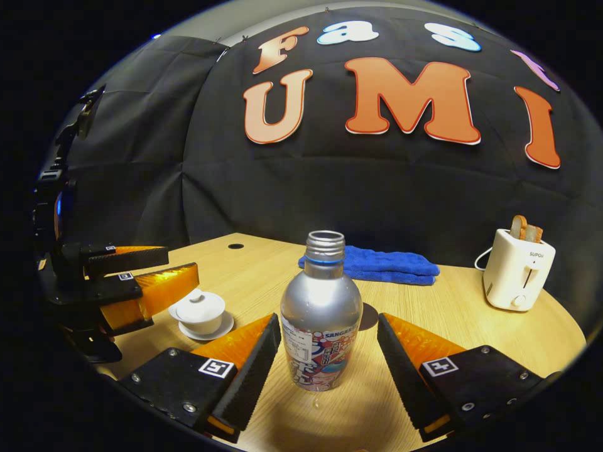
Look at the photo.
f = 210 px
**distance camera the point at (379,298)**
About 33.8 cm

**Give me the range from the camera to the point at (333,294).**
About 11.6 cm

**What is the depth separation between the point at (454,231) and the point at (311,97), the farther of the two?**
About 8.0 cm

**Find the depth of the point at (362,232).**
About 53.7 cm

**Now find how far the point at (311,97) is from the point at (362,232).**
About 48.2 cm

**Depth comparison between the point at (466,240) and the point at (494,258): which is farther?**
The point at (466,240)

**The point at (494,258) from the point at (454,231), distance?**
About 14.7 cm

